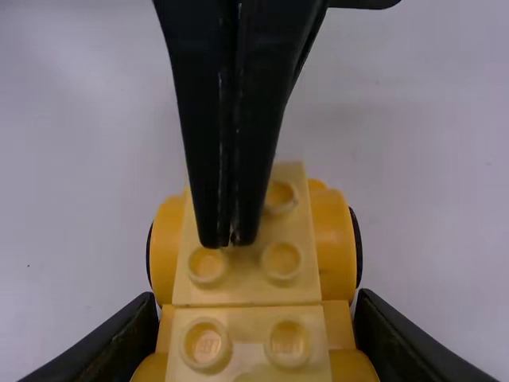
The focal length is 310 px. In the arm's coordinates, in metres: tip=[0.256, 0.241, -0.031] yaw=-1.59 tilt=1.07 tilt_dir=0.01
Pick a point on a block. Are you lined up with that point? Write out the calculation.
Block: at (269, 344)
Going straight down, the gripper lands at: (257, 309)
Gap right in the image: about 0.003 m
Gap up in the image: about -0.016 m
Image right, in the arm's axes = (cos(yaw), sin(yaw)) = (cos(-1.59), sin(-1.59)) = (-0.019, -1.000)
Image up, in the arm's axes = (-sin(yaw), cos(yaw)) = (1.000, -0.019)
Move = gap right * image right + gap up * image up = 0.003 * (-0.019, -1.000) + (-0.016) * (1.000, -0.019) = (-0.016, -0.003) m
Goal = tip + move = (0.256, 0.241) + (-0.016, -0.003) = (0.240, 0.238) m
Length of the move = sqrt((-0.016)^2 + (-0.003)^2) = 0.016 m
Lined up (within 0.02 m)? 0.016 < 0.02, so yes
